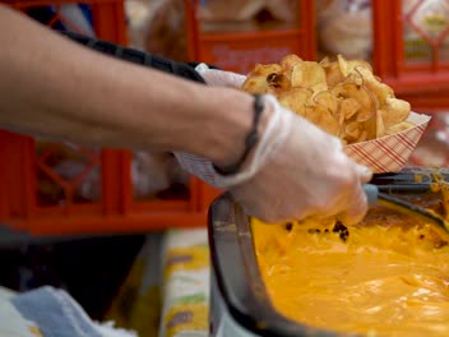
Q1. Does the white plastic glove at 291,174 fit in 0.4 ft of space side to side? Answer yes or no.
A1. Yes

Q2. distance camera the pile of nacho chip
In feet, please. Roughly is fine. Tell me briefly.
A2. Approximately 4 ft.

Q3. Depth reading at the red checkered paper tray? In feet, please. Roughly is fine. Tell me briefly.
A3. Maybe 4 ft.

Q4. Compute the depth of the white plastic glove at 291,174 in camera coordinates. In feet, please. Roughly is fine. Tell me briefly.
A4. Estimated at 4 ft.

